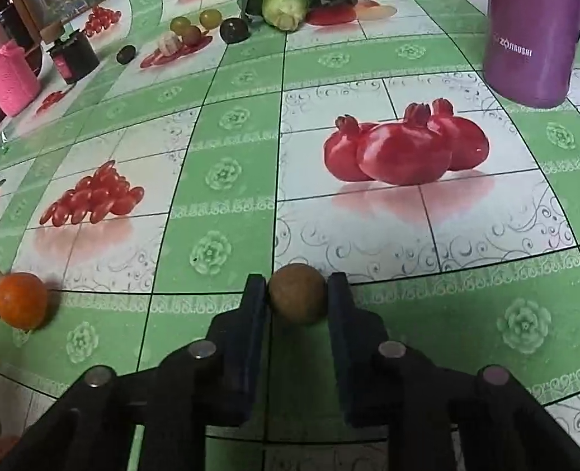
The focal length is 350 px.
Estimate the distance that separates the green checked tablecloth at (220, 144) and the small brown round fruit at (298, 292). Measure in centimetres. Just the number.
11.9
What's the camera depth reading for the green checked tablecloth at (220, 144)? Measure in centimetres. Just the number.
19.7
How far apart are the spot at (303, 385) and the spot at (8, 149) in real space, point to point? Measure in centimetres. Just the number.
43.3
